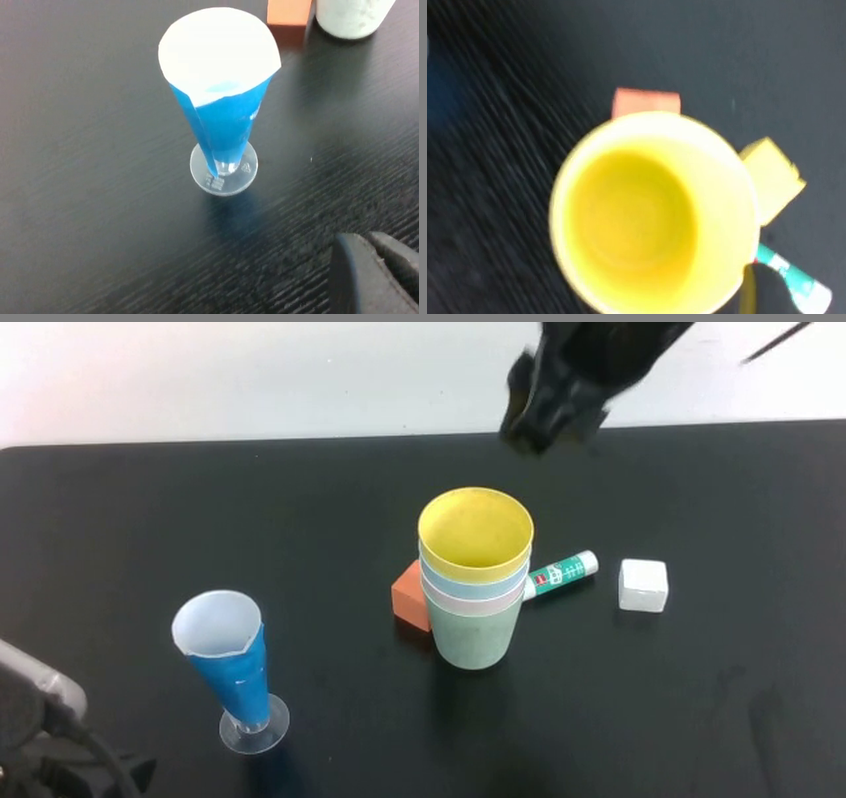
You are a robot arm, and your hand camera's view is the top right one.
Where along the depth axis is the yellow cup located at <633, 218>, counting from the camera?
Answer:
The yellow cup located at <633, 218> is at a depth of 30.5 centimetres.
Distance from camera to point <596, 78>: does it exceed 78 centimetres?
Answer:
No.
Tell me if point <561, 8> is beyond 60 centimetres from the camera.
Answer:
No.
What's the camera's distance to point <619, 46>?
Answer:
From where the picture was taken, point <619, 46> is about 33.0 centimetres away.
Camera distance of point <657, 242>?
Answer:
Along the camera's viewing axis, point <657, 242> is 30.1 centimetres out.
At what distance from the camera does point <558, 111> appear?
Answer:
The camera sees point <558, 111> at a depth of 32.3 centimetres.
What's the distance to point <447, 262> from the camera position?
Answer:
In this image, the depth of point <447, 262> is roughly 30.9 centimetres.
